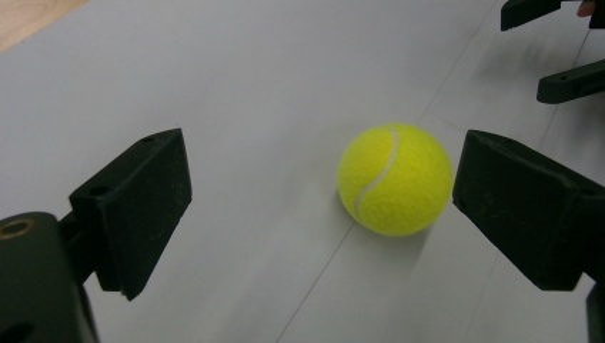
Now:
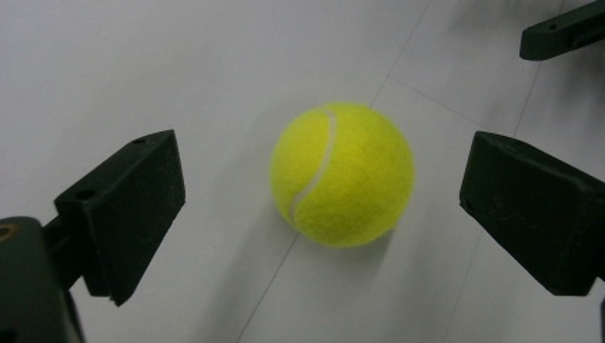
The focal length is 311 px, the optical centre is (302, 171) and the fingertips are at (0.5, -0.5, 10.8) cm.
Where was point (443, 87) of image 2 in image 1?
[472, 122]
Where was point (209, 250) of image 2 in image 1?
[276, 234]
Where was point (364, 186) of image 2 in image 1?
[418, 183]
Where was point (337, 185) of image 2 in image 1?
[398, 180]
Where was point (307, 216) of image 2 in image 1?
[372, 204]
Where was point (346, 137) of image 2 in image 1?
[406, 147]
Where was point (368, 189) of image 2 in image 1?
[421, 185]
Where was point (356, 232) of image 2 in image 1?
[408, 219]
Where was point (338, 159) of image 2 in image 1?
[399, 161]
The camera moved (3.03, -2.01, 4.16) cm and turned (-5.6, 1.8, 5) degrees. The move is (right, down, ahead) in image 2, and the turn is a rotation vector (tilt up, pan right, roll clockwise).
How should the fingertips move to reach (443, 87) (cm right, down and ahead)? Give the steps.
In image 1: (472, 122)
Lens distortion: small, but the shift is too small to rely on once the turn is undone
Estimated depth ≈ 21.2 cm
Right of the camera = (x − centre x) × depth ÷ focal length = (443 − 302) × 21.2 ÷ 311 = 9.6 cm
Down from the camera = (y − centre y) × depth ÷ focal length = (87 − 171) × 21.2 ÷ 311 = -5.7 cm
From the fingertips = (right, down, depth) − fingertips = (9.6, -5.7, 21.2) − (0.5, -0.5, 10.8) = (9.1, -5.2, 10.4) cm
Between the fingers? no
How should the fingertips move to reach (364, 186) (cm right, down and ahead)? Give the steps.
In image 1: (418, 183)
Lens distortion: small
Without the rotation = (418, 183) rotated by (5.6, -1.8, -5) degrees = (407, 143)
Parallax in x = 407 − 364 = 43 px
Pixels from centre = 407 − 302 = 105 px
Depth = (focal length × move right − pixels from centre × move ahead) ÷ parallax = (311 × 3.03 − 105 × 4.16) ÷ 43 = (942.33 − 436.8) ÷ 43 = 505.53 ÷ 43 = 11.8 cm
Right of the camera = (x − centre x) × depth ÷ focal length = (364 − 302) × 11.8 ÷ 311 = 2.4 cm
Down from the camera = (y − centre y) × depth ÷ focal length = (186 − 171) × 11.8 ÷ 311 = 0.6 cm
From the fingertips = (right, down, depth) − fingertips = (2.4, 0.6, 11.8) − (0.5, -0.5, 10.8) = (1.9, 1.1, 1.0) cm
Between the fingers? maybe
